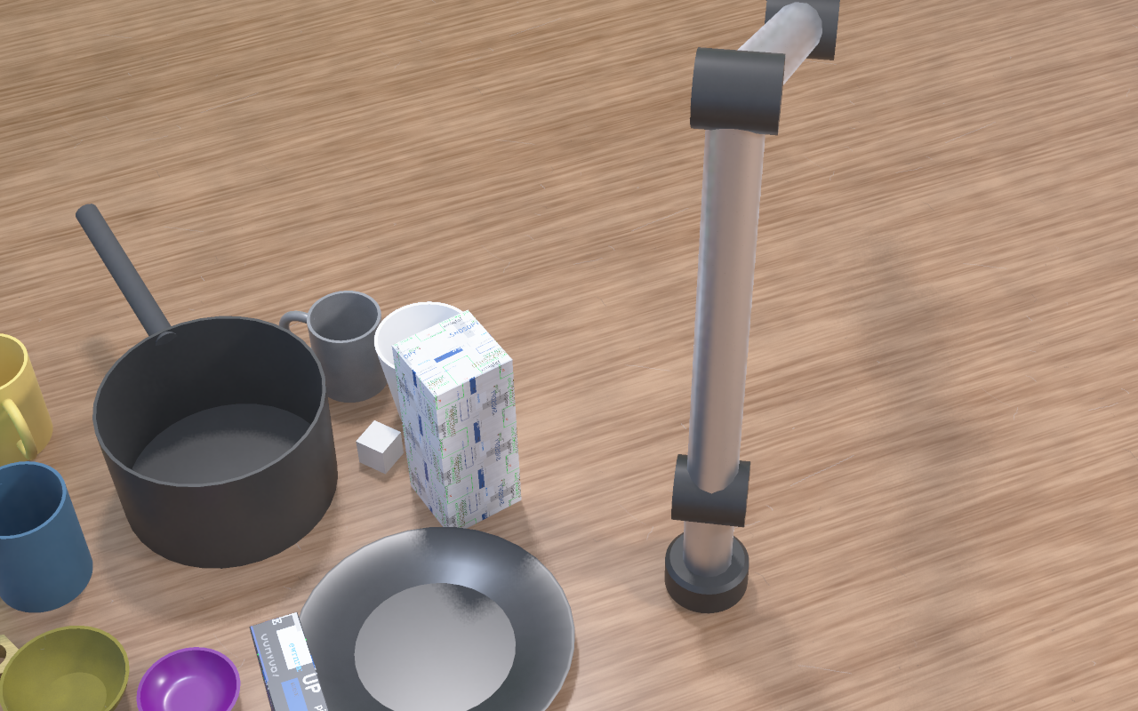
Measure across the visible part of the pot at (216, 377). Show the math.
Actual span ≈ 19.5 cm
Endpoints: (96, 394), (320, 363)
Span in pixels = sqrt((320 - 96)^2 + (394 - 363)^2) = 226 px
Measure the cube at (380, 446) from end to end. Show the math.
Actual span ≈ 4.2 cm
Endpoints: (359, 437), (400, 456)
Span in pixels = sqrt((400 - 359)^2 + (456 - 437)^2) = 45 px
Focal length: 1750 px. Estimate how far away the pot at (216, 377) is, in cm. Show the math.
Distance from the camera = focal length * actual span / span in pixels = 1750 * 19.5 / 226 = 151.0 cm
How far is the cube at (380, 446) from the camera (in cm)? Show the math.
Distance from the camera = focal length * actual span / span in pixels = 1750 * 4.2 / 45 = 163.3 cm
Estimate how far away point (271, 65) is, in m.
2.03
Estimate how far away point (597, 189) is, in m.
1.86
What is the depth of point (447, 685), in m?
1.43
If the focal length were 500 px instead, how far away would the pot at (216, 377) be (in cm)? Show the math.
Distance from the camera = focal length * actual span / span in pixels = 500 * 19.5 / 226 = 43.1 cm
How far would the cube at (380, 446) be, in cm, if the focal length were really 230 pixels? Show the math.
Distance from the camera = focal length * actual span / span in pixels = 230 * 4.2 / 45 = 21.5 cm
